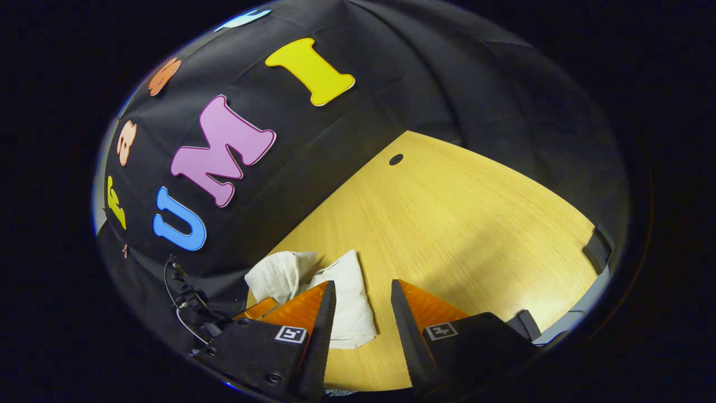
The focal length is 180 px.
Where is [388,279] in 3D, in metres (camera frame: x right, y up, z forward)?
(0.055, -0.155, 0.304)

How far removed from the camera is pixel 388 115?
1.855ft

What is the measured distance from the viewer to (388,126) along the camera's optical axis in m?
0.598

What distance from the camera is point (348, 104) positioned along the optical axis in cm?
49.6

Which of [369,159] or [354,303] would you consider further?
[369,159]

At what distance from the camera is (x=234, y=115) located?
0.383 metres

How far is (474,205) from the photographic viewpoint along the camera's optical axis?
0.904 feet

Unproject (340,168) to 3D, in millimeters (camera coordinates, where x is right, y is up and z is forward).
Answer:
(-69, 158, 645)

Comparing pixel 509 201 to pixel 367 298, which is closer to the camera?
pixel 509 201

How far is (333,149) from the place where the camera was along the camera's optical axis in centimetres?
58.7

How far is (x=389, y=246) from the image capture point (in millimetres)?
357

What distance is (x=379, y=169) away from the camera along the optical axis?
0.585 meters

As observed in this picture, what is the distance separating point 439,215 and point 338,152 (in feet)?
1.416

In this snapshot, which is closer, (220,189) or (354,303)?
(354,303)

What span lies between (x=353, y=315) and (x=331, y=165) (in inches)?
21.15

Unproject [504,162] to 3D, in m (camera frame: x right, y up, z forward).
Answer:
(0.569, 0.192, 0.507)

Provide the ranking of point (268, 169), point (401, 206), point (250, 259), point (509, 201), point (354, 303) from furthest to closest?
point (250, 259), point (268, 169), point (401, 206), point (354, 303), point (509, 201)

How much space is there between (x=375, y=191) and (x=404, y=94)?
423mm

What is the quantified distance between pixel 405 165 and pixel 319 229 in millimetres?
368

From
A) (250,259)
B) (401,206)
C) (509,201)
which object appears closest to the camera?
(509,201)

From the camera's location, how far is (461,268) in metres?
0.227

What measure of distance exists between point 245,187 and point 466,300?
0.699 meters

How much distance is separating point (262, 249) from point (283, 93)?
746mm
